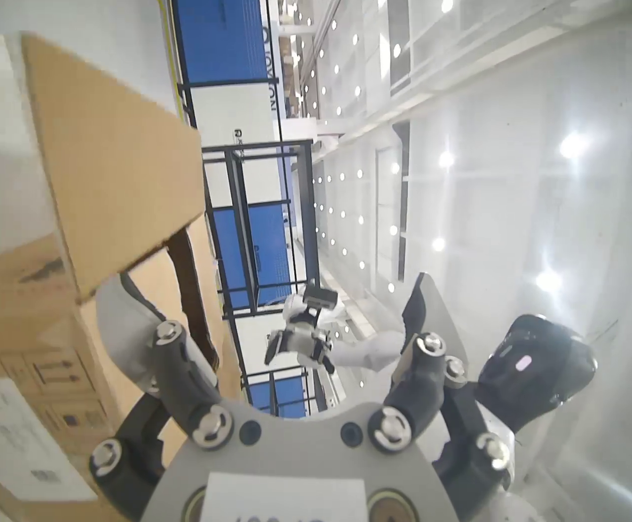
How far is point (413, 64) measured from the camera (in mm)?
4694

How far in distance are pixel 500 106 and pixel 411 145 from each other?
195.7cm

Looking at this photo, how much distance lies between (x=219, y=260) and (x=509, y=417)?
10.608 ft

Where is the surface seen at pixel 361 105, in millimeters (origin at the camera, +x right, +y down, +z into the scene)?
(1149, -3940, 6050)

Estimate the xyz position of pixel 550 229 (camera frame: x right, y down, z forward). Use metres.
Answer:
(3.683, -0.502, 3.729)

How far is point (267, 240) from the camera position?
3.206 metres

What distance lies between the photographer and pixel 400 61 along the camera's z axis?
499.6cm

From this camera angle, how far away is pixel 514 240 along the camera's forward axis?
13.839 feet

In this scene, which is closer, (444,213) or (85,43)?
(85,43)

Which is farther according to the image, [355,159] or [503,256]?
[355,159]

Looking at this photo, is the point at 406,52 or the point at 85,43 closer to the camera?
the point at 85,43

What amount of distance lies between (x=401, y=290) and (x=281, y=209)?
457.8cm

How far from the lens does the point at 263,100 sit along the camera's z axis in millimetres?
2715

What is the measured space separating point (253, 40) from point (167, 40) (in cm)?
88.8

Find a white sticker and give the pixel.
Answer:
(27,447)

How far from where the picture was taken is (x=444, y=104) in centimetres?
496.6

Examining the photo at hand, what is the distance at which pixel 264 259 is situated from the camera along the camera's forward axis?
3.282m

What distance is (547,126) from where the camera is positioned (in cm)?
356.2
